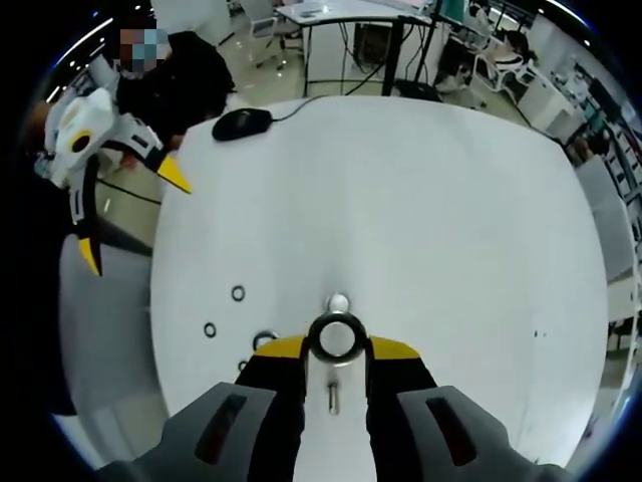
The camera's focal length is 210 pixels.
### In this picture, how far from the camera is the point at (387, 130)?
29.9 centimeters.

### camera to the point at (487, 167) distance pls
28.0 centimeters.

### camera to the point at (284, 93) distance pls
140.5 centimeters.

